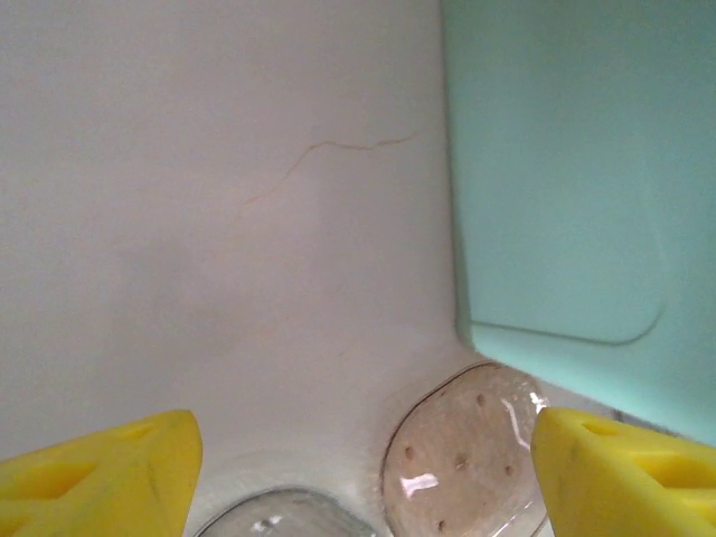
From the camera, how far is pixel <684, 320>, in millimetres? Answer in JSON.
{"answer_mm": 156}

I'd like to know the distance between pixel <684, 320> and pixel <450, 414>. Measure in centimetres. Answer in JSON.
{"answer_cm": 18.0}

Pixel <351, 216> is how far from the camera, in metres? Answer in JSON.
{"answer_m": 0.276}

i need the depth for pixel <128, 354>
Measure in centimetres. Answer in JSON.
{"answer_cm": 22.5}

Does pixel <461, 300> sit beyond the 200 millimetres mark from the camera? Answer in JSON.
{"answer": true}

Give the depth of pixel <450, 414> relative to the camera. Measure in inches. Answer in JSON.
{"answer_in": 12.1}

